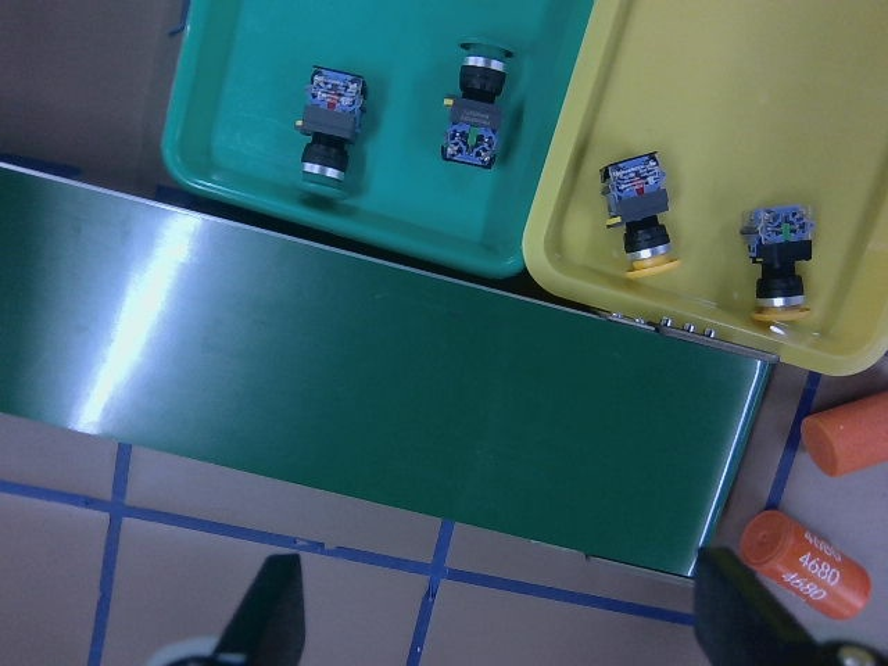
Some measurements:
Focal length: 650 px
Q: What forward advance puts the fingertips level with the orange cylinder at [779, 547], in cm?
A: Around 28.9 cm forward.
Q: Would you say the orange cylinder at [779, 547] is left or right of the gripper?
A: Right, as far as I can tell.
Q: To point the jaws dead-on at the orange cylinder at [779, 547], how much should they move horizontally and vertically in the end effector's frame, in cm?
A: It's 22.5 cm right and 12.8 cm down.
